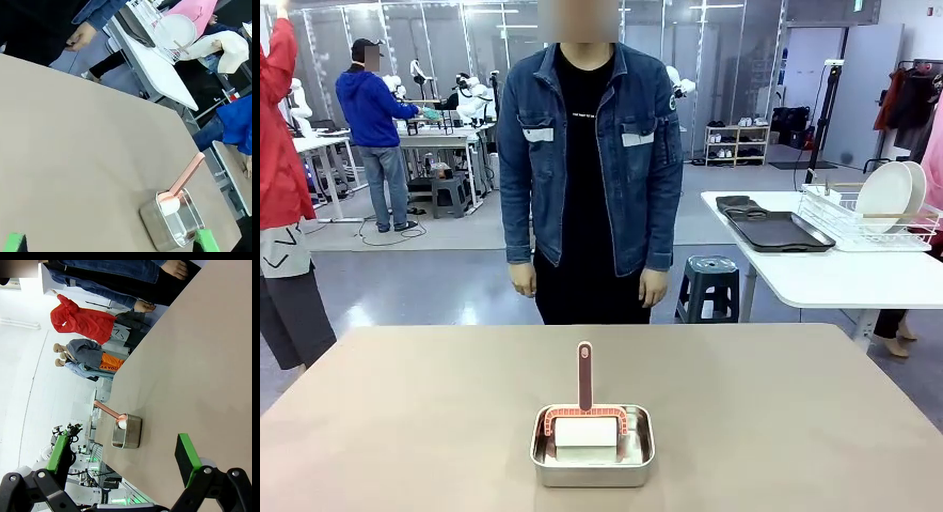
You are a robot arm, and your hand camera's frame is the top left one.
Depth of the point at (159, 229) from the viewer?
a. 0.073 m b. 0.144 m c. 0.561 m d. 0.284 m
c. 0.561 m
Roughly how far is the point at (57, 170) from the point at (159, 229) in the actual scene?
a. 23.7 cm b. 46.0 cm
a. 23.7 cm
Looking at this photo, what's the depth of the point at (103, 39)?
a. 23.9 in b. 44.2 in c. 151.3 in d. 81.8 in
c. 151.3 in
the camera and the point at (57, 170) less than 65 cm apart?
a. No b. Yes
b. Yes
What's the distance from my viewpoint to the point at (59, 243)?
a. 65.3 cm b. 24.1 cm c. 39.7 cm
c. 39.7 cm
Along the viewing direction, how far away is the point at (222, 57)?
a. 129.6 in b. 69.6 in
a. 129.6 in
